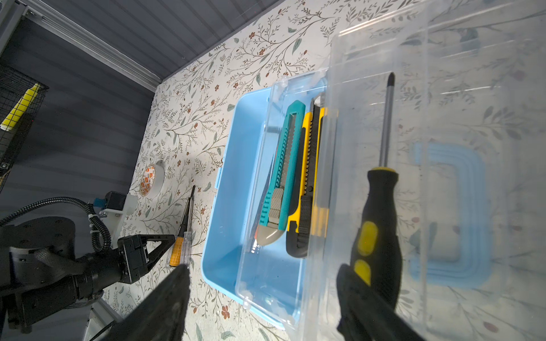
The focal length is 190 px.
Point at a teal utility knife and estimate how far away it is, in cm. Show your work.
Pixel: (273, 214)
Opposite edges: (268, 244), (299, 101)
Apparent size = sqrt((299 - 268)**2 + (244 - 101)**2) = 146 px
Physical size ~ 15.5 cm
Distance from the camera = focal length * physical size / apparent size = 190 * 15.5 / 146 = 20.2 cm
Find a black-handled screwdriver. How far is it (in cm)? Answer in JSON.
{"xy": [376, 256], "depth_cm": 10.6}
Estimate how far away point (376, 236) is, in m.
0.11
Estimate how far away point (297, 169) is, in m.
0.20
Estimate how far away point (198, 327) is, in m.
0.34
